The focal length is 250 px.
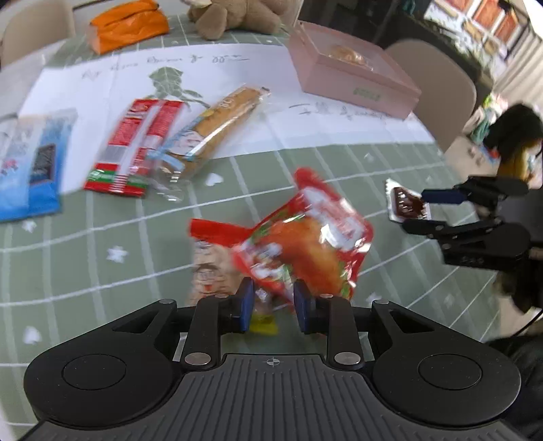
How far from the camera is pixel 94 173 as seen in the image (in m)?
0.188

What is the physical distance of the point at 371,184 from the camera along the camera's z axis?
0.889 ft

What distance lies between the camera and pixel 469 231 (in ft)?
0.564

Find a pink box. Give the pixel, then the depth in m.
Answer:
[353, 78], 0.313 m

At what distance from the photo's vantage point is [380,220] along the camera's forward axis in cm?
24.8

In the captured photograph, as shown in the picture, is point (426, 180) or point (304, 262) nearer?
point (304, 262)

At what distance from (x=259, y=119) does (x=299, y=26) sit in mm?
254

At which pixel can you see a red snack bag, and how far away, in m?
(305, 244), 0.167 m

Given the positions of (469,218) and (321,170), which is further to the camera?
(469,218)

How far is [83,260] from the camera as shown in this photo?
0.518ft

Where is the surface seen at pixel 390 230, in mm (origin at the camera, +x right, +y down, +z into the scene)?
(124, 7, 245)

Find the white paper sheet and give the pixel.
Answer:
(268,67)

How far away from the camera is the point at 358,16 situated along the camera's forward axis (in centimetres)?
147.9

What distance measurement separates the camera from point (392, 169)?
0.299 meters

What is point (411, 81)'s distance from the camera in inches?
13.53

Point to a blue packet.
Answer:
[37, 163]

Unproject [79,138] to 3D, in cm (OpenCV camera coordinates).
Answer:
(-21.0, -9.4, 20.8)

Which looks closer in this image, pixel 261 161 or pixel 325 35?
pixel 261 161

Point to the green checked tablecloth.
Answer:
(102, 237)

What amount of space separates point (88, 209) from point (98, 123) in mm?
118

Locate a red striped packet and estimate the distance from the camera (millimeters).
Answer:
(136,142), 210 millimeters

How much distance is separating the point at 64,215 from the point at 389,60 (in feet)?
1.874

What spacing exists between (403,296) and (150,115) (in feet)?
1.027
